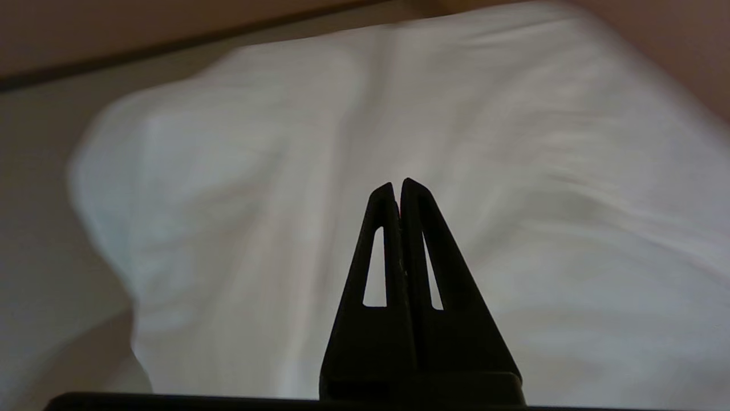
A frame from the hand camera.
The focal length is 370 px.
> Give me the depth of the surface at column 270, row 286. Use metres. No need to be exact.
0.35 m
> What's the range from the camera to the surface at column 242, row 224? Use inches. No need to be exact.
15 in
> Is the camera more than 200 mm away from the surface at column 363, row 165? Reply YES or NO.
YES
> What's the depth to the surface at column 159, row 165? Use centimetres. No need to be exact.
38 cm
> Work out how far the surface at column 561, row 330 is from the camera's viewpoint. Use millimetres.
425 mm
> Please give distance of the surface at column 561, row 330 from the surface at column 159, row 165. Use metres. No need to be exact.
0.48 m
